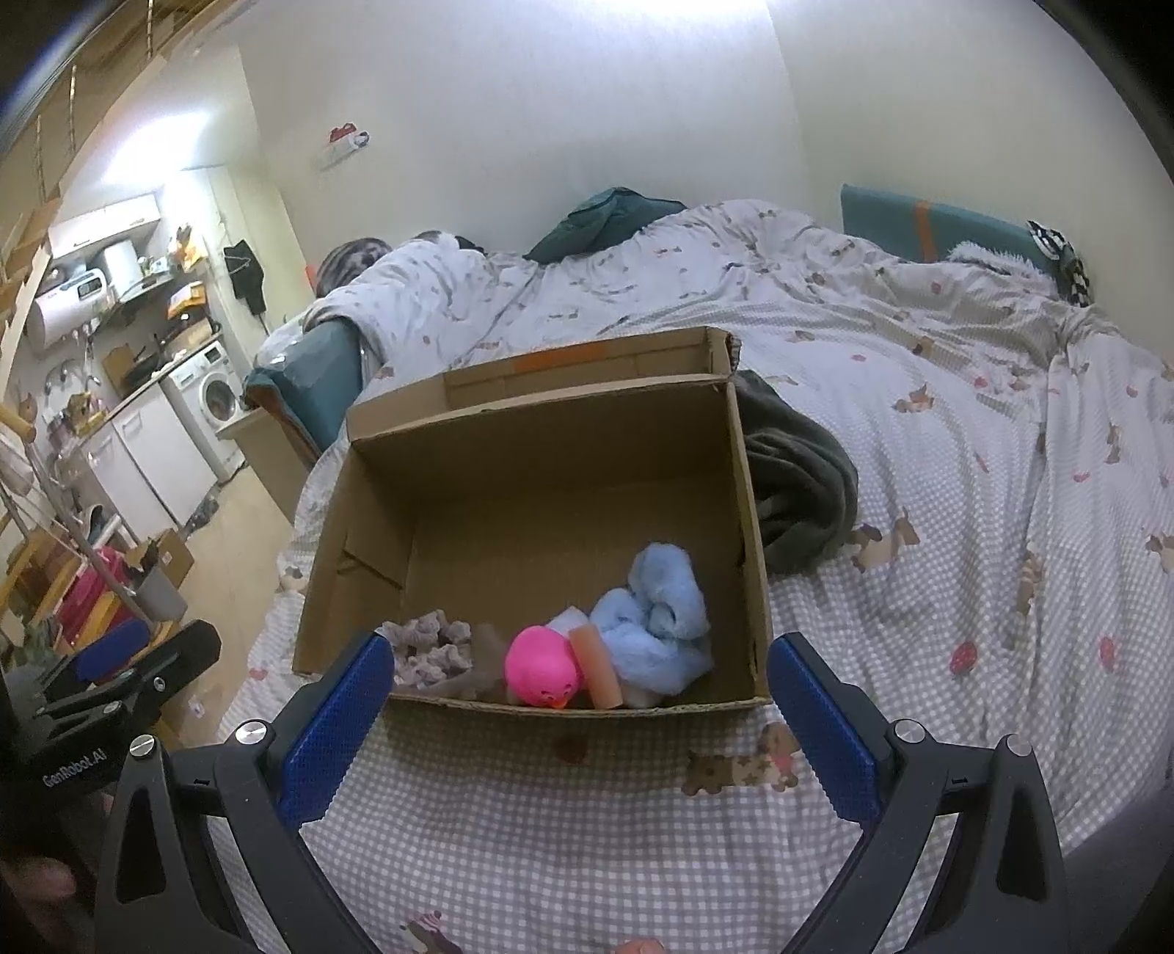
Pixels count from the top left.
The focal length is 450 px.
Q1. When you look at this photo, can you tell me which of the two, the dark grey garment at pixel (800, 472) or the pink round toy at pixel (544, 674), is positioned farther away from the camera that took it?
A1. The dark grey garment

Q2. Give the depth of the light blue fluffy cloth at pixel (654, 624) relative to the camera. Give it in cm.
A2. 26 centimetres

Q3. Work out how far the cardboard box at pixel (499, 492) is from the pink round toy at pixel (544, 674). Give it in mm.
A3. 185 millimetres

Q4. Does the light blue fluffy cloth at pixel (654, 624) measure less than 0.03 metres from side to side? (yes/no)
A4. No

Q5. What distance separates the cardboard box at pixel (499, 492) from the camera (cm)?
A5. 38 centimetres

